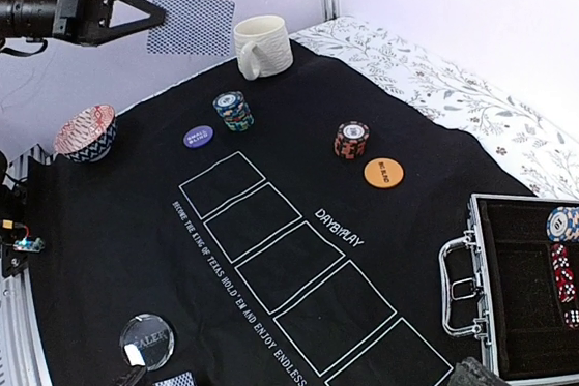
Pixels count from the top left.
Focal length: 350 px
Question: Is the width of the orange disc @ (x=384, y=172) above 2 centimetres? Answer yes or no.
Answer: yes

Question: What is the distance between the camera and the cream mug, in centimeters? A rough figure will do. Write numbers in words.
Answer: fifty-six centimetres

Question: How far into the scene is the purple disc @ (x=198, y=136), counting from the camera, in centimeters? A rough figure will do. Write numbers in words.
Answer: fifty-one centimetres

